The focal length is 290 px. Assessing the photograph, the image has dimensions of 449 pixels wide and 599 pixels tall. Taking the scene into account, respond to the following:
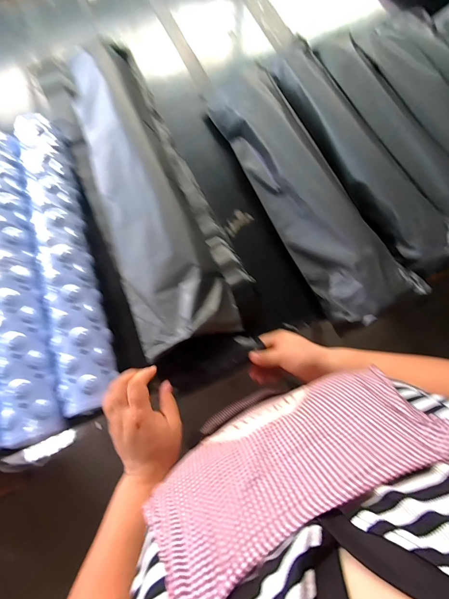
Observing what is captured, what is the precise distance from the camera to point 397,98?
0.65 metres

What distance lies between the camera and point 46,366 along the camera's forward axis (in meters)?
0.46

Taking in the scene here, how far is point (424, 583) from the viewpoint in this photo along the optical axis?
14.3cm

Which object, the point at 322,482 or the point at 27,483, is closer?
the point at 322,482

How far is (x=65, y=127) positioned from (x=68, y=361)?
0.56m

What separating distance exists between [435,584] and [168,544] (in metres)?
0.17

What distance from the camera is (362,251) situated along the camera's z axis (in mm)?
509

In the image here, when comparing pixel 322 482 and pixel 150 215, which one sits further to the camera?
pixel 150 215

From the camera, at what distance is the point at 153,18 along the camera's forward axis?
86.9 cm

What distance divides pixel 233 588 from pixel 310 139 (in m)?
0.70

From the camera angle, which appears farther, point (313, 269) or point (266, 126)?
point (266, 126)

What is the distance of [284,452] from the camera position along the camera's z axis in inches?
9.56

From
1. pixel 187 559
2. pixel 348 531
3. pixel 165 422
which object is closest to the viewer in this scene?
pixel 348 531

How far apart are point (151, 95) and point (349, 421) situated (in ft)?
2.81

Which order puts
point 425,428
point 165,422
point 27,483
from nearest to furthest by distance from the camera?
1. point 425,428
2. point 165,422
3. point 27,483

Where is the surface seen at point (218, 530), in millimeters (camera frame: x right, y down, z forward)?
(-4, 164, 204)

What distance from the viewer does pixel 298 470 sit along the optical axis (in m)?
0.22

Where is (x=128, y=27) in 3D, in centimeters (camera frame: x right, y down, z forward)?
(-28.5, -81.0, 85.8)

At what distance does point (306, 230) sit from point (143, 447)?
0.46 m

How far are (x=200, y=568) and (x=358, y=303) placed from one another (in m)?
0.44

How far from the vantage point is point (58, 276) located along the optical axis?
0.49m

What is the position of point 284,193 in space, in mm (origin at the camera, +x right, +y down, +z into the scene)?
(122, -215, 584)

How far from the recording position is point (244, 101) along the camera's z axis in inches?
25.26
